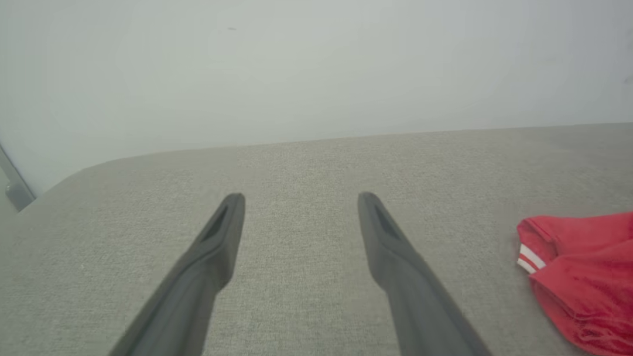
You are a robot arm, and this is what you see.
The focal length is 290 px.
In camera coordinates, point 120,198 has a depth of 35 centimeters.
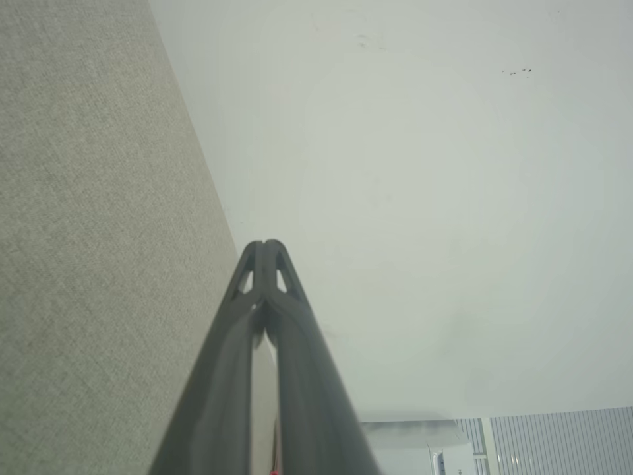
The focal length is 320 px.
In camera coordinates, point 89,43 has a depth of 19 centimeters.
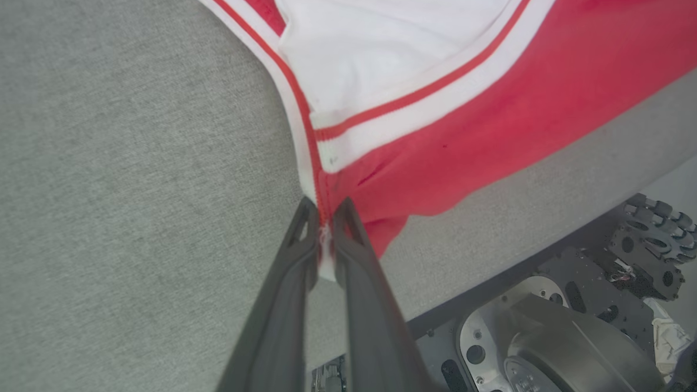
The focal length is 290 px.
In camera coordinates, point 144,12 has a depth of 14 centimeters.
